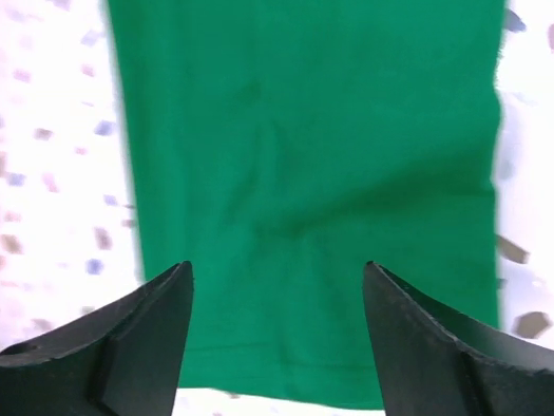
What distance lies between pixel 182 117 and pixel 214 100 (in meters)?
0.025

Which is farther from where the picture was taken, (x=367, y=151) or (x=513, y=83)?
(x=367, y=151)

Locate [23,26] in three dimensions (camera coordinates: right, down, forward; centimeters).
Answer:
(-17.9, -12.8, 29.7)

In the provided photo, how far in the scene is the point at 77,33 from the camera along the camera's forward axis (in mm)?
277

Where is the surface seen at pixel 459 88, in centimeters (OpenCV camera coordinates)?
(8.1, -5.3, 18.5)

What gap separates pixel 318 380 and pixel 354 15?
0.650 feet

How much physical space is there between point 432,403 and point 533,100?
148 mm

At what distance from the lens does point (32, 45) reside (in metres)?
0.296

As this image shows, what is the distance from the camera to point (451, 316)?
95 mm

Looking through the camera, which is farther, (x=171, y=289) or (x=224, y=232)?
(x=224, y=232)

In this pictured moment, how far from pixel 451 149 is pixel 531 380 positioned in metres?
0.156

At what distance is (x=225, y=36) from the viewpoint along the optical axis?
0.228 m

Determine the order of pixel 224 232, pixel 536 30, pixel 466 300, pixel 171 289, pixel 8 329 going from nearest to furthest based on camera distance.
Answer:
pixel 171 289
pixel 536 30
pixel 466 300
pixel 224 232
pixel 8 329

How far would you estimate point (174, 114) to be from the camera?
25.0 cm

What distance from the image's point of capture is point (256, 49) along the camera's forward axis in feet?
0.727

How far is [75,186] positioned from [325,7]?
0.214 meters

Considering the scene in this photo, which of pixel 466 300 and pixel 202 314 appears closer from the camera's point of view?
pixel 466 300

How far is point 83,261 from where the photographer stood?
12.36 inches

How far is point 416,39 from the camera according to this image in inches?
7.44

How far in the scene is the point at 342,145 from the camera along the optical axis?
8.32 inches

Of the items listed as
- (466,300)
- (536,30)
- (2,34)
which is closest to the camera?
(536,30)

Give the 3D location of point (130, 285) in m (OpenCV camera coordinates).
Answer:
(-0.106, 0.056, 0.297)

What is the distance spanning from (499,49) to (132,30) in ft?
0.651
